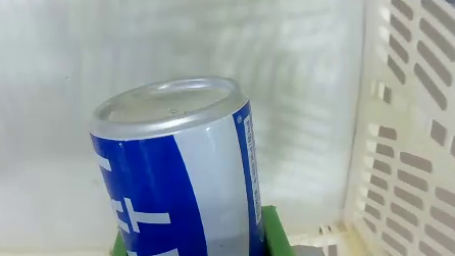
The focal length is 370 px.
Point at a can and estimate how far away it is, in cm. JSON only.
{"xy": [172, 142], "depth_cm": 9.7}
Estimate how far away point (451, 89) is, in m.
0.139
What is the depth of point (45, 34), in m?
0.195
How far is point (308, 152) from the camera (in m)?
0.240
